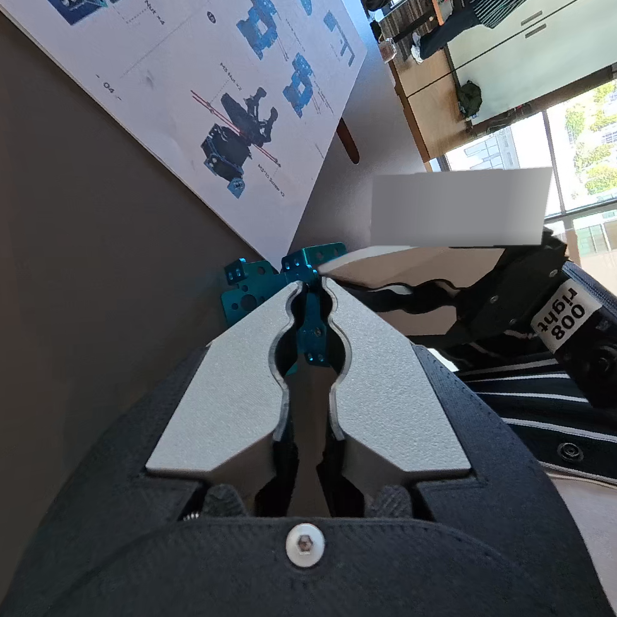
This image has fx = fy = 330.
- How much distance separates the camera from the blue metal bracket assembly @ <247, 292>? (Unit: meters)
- 0.155 meters
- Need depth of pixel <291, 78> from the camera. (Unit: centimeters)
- 22.5 centimeters
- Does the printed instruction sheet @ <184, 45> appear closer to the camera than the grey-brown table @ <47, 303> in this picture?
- no
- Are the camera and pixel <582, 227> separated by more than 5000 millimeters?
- no
